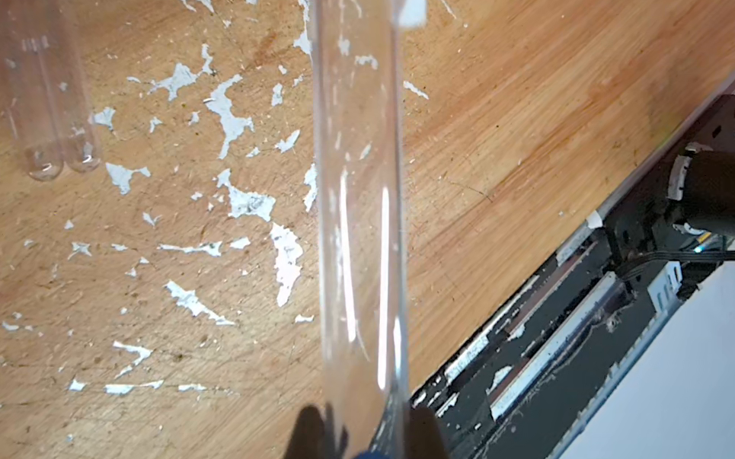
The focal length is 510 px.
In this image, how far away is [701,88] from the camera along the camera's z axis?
1.409 feet

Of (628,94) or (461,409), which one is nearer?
(461,409)

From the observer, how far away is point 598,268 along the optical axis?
396 millimetres

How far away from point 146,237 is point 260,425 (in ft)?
0.350

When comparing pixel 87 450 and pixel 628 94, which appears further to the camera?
pixel 628 94

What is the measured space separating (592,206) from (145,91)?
31.2cm

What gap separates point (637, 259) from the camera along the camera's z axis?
1.344 feet

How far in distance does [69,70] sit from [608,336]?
397 mm

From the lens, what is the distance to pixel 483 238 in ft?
1.078

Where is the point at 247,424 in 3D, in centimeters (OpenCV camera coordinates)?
(-5.9, 8.7, 27.0)

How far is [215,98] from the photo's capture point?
230 millimetres

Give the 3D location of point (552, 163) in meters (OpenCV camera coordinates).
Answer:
(0.128, -0.044, 0.349)

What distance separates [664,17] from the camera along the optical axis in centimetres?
38.6

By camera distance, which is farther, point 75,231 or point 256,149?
point 256,149

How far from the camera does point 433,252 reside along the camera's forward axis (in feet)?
1.016

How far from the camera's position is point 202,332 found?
0.249 metres

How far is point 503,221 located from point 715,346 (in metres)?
0.313

